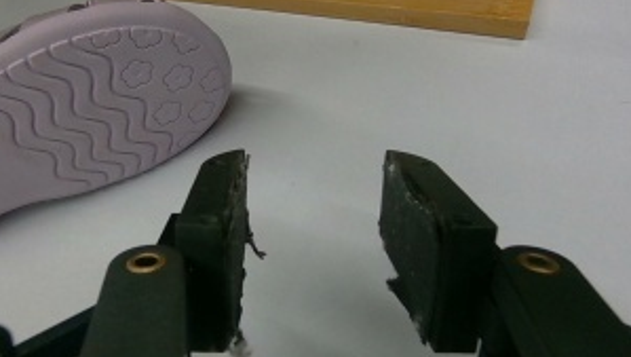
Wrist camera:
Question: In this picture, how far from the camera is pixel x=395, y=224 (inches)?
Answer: The camera is 3.8 in from pixel x=395, y=224.

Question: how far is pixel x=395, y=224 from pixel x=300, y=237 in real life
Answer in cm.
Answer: I'd say 6.7 cm.

